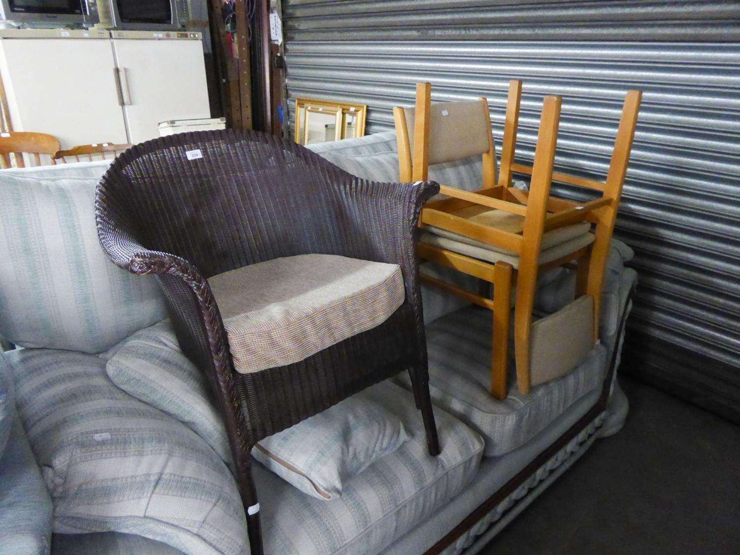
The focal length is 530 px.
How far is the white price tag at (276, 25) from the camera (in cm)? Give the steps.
Endpoints: (274, 10), (277, 44)
Physical span ≈ 22.8 cm
Apparent span = √((277 - 274)² + (44 - 10)²) = 34 px
Depth = focal length · physical span / apparent span = 530 · 22.8 / 34 = 355.4 cm
